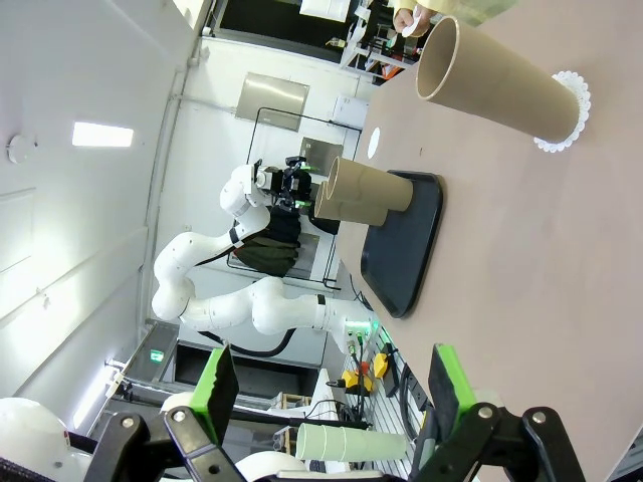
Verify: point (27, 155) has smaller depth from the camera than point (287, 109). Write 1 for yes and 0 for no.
1

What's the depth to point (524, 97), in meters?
0.27

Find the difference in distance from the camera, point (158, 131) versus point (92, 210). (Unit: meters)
0.95

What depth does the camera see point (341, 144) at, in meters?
4.29

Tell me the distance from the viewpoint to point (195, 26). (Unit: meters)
3.54

